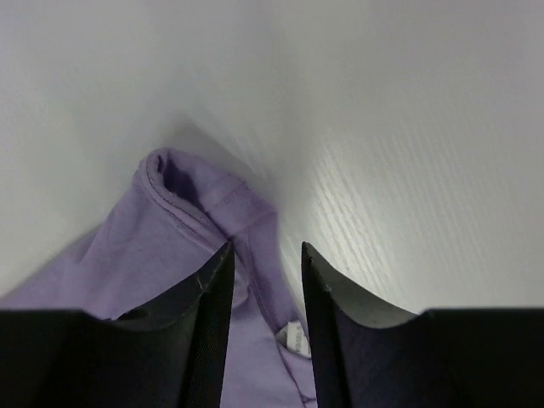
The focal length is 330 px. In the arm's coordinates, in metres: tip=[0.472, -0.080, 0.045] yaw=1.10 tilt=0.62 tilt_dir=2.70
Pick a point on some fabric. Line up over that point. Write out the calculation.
Fabric: pixel (182, 207)
Spot straight below the gripper: (267, 230)
Gap right in the picture ~ -0.042 m
Gap up in the picture ~ 0.014 m
Picture right, in the arm's axes = (cos(yaw), sin(yaw)) = (cos(1.10), sin(1.10)) = (0.454, 0.891)
Picture up, in the arm's axes = (-sin(yaw), cos(yaw)) = (-0.891, 0.454)
Move = gap right * picture right + gap up * picture up = -0.042 * (0.454, 0.891) + 0.014 * (-0.891, 0.454) = (-0.032, -0.031) m
Goal = tip + move = (0.472, -0.080) + (-0.032, -0.031) = (0.440, -0.111) m
Length of the move = sqrt((-0.032)**2 + (-0.031)**2) = 0.045 m
Lined up already (within 0.02 m)? 0.045 >= 0.02, so no
